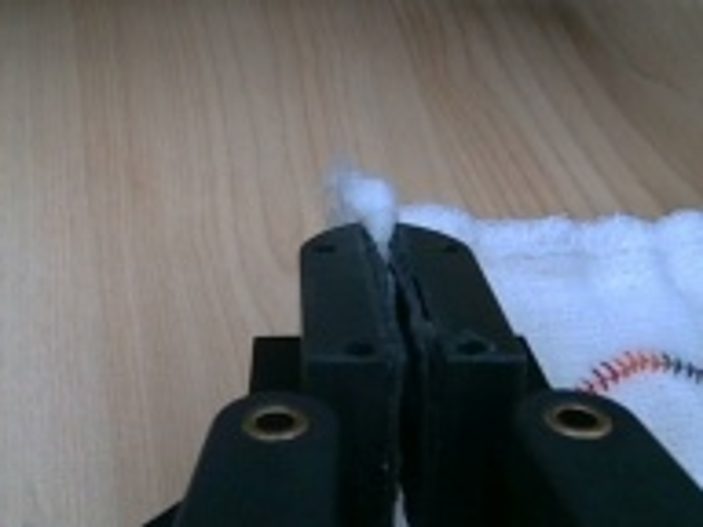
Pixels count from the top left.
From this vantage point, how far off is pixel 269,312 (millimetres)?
176 mm

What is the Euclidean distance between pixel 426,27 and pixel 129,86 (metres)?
0.091 m

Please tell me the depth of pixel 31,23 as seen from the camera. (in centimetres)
20.5 cm

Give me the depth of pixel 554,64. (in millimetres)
240 mm

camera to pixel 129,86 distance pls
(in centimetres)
20.1 cm

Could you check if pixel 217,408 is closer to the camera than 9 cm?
no

